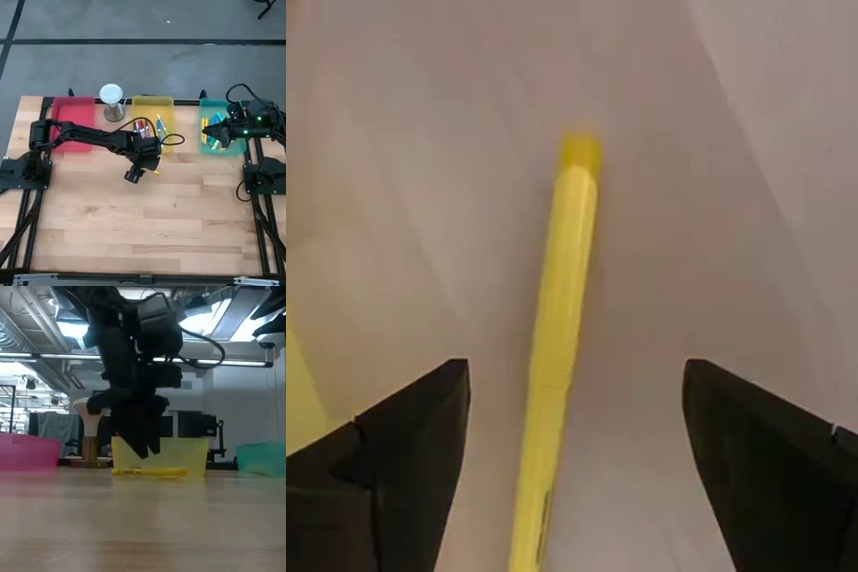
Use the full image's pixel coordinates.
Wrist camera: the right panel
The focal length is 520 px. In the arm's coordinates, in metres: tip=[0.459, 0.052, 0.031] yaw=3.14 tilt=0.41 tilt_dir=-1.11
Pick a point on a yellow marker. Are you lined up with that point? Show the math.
Yellow marker: at (557, 318)
Spot straight below the gripper: (594, 361)
Gap right in the image ~ -0.008 m
Gap up in the image ~ 0.012 m
Image right, in the arm's axes = (cos(yaw), sin(yaw)) = (cos(3.14), sin(3.14)) = (-1.000, 0.002)
Image up, in the arm's axes = (-sin(yaw), cos(yaw)) = (-0.002, -1.000)
Move = gap right * image right + gap up * image up = -0.008 * (-1.000, 0.002) + 0.012 * (-0.002, -1.000) = (0.008, -0.012) m
New position = tip + move = (0.459, 0.052) + (0.008, -0.012) = (0.467, 0.040) m
Length of the move = sqrt(0.008**2 + (-0.012)**2) = 0.014 m
Lined up (within 0.02 m)? 0.014 < 0.02, so yes
